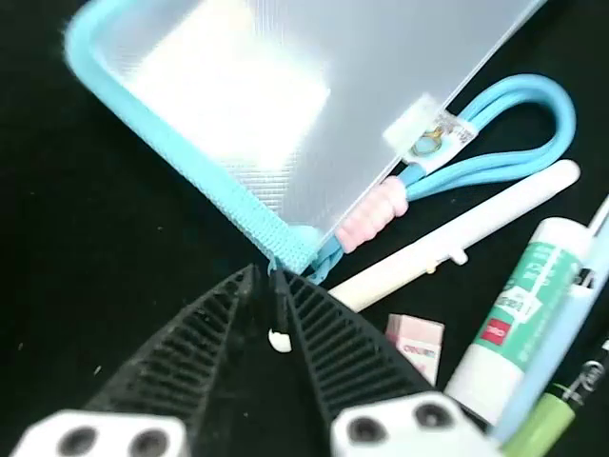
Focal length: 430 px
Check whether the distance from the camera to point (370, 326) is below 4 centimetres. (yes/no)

No.

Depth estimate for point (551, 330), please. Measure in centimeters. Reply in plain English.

Along the camera's viewing axis, point (551, 330) is 16.4 centimetres out.

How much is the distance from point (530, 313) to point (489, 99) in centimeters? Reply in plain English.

Measured point to point, point (530, 313) and point (489, 99) are 9.1 centimetres apart.

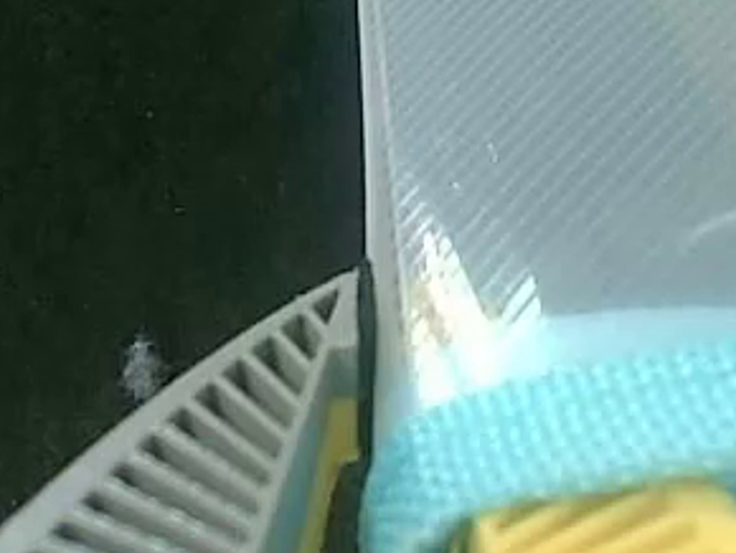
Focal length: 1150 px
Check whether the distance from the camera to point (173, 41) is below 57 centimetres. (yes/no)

Yes.

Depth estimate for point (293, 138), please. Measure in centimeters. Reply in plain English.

Along the camera's viewing axis, point (293, 138) is 24.5 centimetres out.

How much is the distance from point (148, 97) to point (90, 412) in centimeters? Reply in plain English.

Measured point to point, point (148, 97) and point (90, 412) are 6.6 centimetres apart.

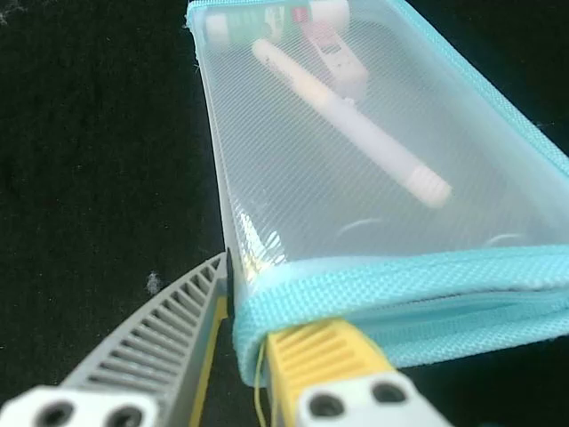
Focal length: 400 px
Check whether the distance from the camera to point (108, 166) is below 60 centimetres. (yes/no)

Yes.

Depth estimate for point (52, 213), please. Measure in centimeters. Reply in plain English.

Along the camera's viewing axis, point (52, 213) is 25.9 centimetres out.

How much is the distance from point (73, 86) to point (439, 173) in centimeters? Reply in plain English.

Measured point to point, point (73, 86) and point (439, 173) are 24.1 centimetres apart.

